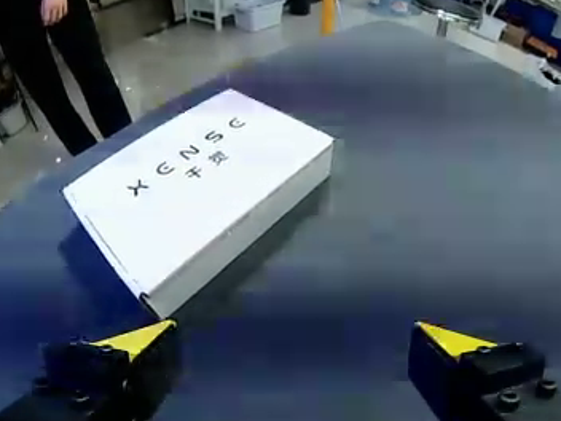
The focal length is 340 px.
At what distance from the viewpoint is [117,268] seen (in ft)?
0.65

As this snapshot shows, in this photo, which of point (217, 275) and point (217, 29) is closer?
point (217, 275)

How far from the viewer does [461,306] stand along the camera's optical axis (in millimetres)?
216

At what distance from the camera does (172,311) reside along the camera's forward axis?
8.60 inches

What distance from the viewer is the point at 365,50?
1.678 feet

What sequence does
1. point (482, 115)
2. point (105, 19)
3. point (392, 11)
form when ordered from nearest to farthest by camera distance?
point (482, 115)
point (392, 11)
point (105, 19)

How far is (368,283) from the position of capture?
234 mm

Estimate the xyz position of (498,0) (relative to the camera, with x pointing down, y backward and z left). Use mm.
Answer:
(-2519, -2819, -2569)

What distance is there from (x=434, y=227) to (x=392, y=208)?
4.0cm

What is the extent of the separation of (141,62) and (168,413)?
2743mm

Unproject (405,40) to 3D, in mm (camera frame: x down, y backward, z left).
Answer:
(-328, -559, -238)

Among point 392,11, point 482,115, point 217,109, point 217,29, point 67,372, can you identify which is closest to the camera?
point 67,372

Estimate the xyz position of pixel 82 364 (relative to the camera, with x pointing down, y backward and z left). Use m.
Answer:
(0.039, -0.068, 0.050)

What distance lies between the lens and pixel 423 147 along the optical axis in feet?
1.10

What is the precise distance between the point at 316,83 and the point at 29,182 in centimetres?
173.5

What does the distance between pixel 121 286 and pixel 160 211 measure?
0.07 meters

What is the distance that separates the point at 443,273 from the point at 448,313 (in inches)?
1.35

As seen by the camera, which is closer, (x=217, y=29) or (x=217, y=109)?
(x=217, y=109)

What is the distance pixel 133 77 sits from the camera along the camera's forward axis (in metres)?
2.19

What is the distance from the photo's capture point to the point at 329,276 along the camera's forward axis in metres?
0.24

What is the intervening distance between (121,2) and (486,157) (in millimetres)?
4955

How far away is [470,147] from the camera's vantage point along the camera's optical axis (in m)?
0.34

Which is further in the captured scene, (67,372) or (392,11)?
(392,11)
